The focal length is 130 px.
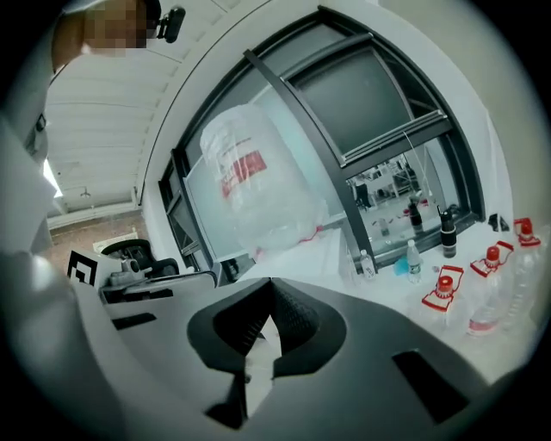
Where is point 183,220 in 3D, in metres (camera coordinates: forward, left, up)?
(1.881, 1.479, -0.047)

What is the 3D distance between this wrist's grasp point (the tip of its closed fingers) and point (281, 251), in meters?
0.253

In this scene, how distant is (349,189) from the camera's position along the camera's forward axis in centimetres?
68.5

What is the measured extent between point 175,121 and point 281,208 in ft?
6.576

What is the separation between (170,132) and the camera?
4.322 feet

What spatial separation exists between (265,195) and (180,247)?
249.1 centimetres

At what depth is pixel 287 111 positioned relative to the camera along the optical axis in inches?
31.86

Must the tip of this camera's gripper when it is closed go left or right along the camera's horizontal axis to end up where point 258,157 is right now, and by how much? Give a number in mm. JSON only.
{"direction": "left", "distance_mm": 31}

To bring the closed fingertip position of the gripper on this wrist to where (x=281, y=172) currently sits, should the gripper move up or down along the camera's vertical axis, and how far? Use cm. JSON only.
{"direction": "up", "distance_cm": 16.0}

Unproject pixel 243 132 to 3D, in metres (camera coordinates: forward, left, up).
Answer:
(0.298, 0.080, 0.221)

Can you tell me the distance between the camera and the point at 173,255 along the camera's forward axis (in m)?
1.914

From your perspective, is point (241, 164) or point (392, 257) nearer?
point (241, 164)

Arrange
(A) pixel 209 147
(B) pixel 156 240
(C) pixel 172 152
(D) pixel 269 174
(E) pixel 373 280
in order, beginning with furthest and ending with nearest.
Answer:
(B) pixel 156 240 → (C) pixel 172 152 → (E) pixel 373 280 → (A) pixel 209 147 → (D) pixel 269 174

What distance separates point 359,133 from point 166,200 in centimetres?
304.1

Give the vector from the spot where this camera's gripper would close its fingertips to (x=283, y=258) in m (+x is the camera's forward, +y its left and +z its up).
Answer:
(0.220, -0.031, -0.055)

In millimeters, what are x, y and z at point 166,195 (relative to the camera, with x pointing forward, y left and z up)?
(2124, 2127, 437)

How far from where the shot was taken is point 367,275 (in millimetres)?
607

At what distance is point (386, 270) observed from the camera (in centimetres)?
64.3

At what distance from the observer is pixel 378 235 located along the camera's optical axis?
814 millimetres

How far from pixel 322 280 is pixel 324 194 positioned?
71.4 cm

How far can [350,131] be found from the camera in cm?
75.5

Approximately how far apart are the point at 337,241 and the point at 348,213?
0.493 metres

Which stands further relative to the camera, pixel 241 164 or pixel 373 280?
pixel 373 280

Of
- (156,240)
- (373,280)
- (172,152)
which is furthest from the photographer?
(156,240)

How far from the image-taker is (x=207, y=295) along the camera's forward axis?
0.071 m

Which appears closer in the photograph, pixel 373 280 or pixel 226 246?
pixel 373 280

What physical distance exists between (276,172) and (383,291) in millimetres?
838
